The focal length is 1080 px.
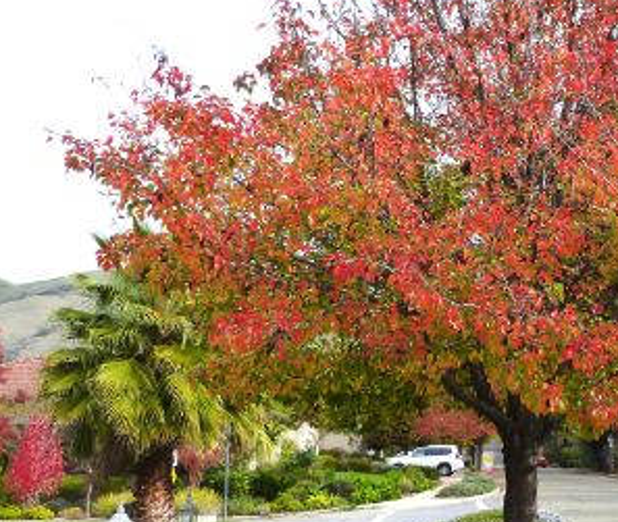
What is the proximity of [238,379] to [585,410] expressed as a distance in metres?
3.27

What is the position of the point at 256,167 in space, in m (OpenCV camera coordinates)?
(-0.41, -0.75, 8.68)

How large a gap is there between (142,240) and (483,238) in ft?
10.1

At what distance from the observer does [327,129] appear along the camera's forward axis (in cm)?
853

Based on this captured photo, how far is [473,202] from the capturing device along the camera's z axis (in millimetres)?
8881

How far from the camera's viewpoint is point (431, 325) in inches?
320

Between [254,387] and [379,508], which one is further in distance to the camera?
[379,508]

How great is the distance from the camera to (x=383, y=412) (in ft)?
38.7

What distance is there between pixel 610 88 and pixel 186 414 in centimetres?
1033

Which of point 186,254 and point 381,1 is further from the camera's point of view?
point 381,1

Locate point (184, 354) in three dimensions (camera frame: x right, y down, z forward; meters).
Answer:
(-2.02, 1.52, 18.04)

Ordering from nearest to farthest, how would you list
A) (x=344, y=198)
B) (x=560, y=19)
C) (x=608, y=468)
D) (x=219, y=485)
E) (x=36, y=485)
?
(x=344, y=198) < (x=560, y=19) < (x=36, y=485) < (x=219, y=485) < (x=608, y=468)

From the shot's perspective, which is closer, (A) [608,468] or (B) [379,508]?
(B) [379,508]

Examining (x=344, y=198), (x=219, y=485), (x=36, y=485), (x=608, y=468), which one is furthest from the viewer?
(x=608, y=468)

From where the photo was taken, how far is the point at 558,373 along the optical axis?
8681mm

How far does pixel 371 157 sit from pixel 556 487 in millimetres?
40386

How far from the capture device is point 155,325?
60.0ft

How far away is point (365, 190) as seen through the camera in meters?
8.19

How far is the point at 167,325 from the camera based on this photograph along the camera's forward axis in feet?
59.8

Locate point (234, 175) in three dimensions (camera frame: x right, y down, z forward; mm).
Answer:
(-597, -688, 8787)

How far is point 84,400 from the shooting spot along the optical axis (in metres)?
17.9

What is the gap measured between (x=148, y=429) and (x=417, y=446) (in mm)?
39506

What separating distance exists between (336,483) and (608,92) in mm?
26743
